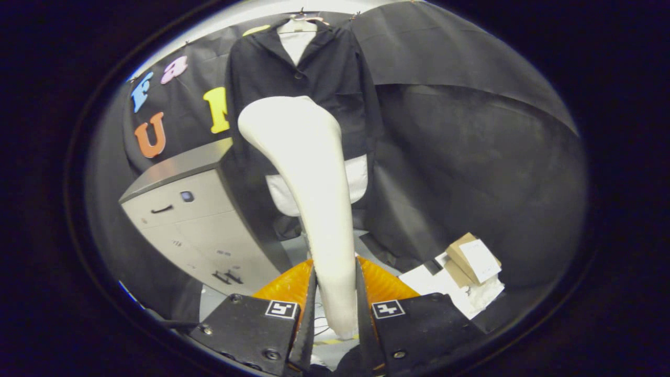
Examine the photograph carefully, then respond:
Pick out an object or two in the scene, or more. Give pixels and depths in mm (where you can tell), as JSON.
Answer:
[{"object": "grey cabinet", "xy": [193, 220]}, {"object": "cardboard box", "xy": [471, 259], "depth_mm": 388}, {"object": "black jacket", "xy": [314, 78], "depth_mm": 362}, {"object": "white inner garment", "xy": [358, 180], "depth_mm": 578}, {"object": "white garment steamer", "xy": [306, 173]}, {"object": "hanger", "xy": [298, 23]}]

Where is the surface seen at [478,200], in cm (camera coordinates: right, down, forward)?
(55.7, 4.2, 50.1)

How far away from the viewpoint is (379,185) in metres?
1.07

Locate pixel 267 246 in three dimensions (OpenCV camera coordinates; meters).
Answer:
(-0.304, 0.267, 0.630)

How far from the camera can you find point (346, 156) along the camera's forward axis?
0.50 meters

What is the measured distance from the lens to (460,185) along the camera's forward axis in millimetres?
555

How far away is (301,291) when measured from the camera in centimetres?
8.3

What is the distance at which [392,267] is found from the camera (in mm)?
1089

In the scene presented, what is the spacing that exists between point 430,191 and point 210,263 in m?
1.05

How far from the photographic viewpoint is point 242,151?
42.4cm

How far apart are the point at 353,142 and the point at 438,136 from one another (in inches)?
13.82

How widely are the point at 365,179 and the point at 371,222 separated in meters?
0.79

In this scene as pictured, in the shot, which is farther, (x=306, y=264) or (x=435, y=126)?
(x=435, y=126)

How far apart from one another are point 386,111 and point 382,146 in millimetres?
232

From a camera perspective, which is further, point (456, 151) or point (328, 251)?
point (456, 151)

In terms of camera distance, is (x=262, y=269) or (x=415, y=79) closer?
(x=415, y=79)

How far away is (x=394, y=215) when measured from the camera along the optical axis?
3.400 ft

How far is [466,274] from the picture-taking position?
37.9 cm
